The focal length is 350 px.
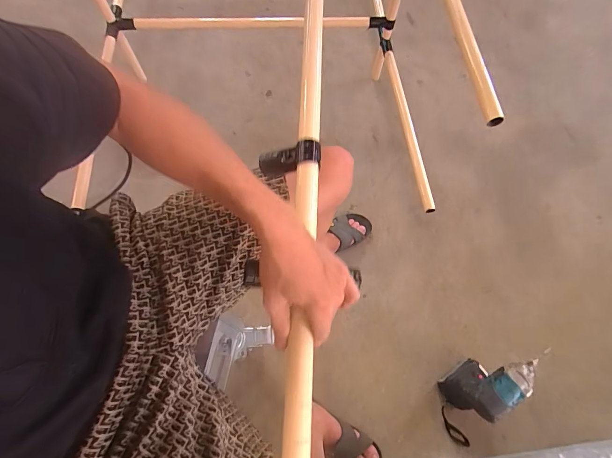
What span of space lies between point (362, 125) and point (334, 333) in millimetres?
708

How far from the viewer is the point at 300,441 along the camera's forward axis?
0.33 m

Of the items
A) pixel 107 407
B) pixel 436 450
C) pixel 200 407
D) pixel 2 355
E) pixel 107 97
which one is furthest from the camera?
pixel 436 450

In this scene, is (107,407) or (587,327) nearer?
(107,407)

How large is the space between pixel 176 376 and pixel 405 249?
76.5cm

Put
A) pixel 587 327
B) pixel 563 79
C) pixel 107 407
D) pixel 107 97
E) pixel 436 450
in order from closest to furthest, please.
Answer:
1. pixel 107 97
2. pixel 107 407
3. pixel 436 450
4. pixel 587 327
5. pixel 563 79

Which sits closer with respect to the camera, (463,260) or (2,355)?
(2,355)

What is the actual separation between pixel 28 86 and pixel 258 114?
36.55 inches

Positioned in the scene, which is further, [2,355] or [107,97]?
[107,97]

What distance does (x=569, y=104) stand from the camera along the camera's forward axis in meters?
1.33

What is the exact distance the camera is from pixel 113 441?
395 millimetres

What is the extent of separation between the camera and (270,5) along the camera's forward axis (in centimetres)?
141.8

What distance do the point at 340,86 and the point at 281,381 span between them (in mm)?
1000

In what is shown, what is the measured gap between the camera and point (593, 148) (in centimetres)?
120.3

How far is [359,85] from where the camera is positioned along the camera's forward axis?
125.9 cm

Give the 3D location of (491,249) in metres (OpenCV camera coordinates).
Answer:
(0.556, 0.061, 1.045)

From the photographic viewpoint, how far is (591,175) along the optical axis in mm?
1154

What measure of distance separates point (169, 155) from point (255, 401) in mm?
733

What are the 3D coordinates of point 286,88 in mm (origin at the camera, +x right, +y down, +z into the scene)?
(-71, -503, 1248)

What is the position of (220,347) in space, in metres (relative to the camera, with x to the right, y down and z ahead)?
(-0.190, 0.264, 0.776)

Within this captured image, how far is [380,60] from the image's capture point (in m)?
1.24

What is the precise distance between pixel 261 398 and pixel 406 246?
586mm

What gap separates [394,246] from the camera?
103.9cm
